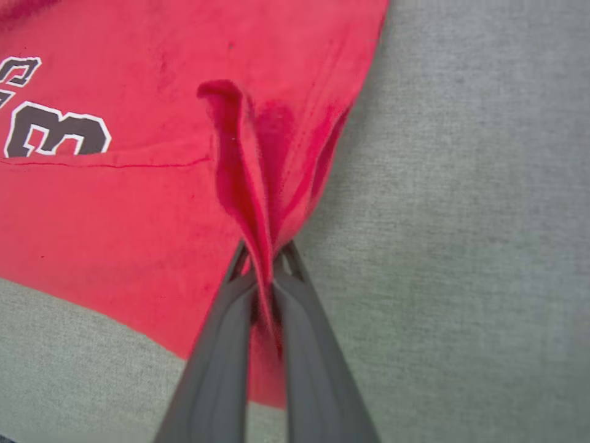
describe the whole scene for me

A red piece of fabric with dark, white-outlined lettering lies on a grey-green surface. Two dark gripper fingers come in from the bottom and pinch part of it into a raised fold. The right side of the surface is clear.

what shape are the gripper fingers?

long, narrow and tapered

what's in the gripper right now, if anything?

The gripper is pinching a fold of red fabric between its two fingers.

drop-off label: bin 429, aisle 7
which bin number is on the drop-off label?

The label says bin 429.

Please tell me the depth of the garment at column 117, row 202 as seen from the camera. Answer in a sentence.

The distance between the camera and the garment at column 117, row 202 comes out to 0.154 metres.

